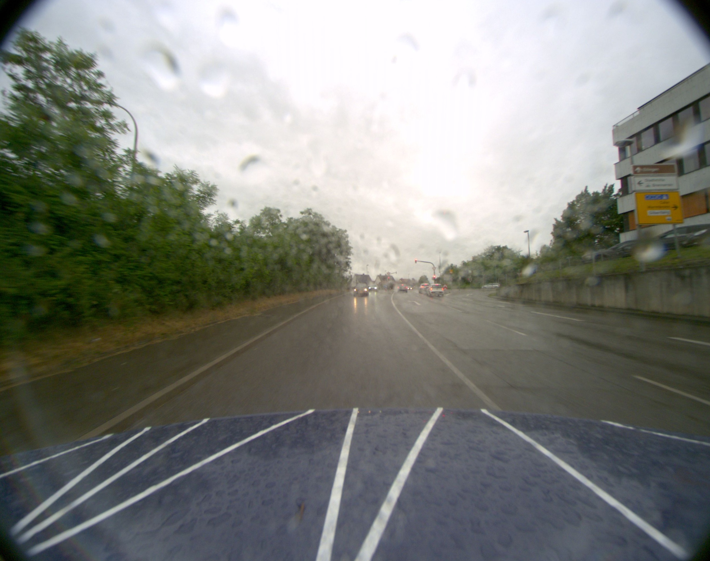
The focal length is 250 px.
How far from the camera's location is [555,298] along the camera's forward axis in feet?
53.1

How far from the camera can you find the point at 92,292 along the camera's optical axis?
518 cm

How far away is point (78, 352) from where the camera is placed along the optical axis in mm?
4798

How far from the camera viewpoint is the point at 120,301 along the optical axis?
5.75 meters

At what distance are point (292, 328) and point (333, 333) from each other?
179 centimetres

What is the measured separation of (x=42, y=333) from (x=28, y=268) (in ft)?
3.98

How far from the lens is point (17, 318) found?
14.7ft

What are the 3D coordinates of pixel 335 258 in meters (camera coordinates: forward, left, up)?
(43.39, 3.65, 4.36)

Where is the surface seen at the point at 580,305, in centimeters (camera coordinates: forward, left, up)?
(1401, -1262, -123)

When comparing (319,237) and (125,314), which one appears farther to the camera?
(319,237)

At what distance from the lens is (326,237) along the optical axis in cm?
3120

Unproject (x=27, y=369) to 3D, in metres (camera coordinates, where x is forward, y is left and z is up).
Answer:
(4.05, 5.35, -1.40)

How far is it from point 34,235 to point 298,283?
1781 centimetres

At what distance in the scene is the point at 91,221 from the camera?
18.8ft

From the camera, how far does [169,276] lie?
24.3 ft

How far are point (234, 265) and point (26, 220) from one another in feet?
24.5

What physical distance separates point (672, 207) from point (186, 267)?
66.1ft

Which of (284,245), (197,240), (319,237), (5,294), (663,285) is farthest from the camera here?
(319,237)

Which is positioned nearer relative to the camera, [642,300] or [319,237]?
[642,300]

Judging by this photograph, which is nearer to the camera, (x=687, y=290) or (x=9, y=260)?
(x=9, y=260)

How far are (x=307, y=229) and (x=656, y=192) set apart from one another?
26.3 metres

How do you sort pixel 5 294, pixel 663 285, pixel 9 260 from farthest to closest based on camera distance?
pixel 663 285, pixel 9 260, pixel 5 294

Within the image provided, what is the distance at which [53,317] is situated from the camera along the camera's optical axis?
4693 mm
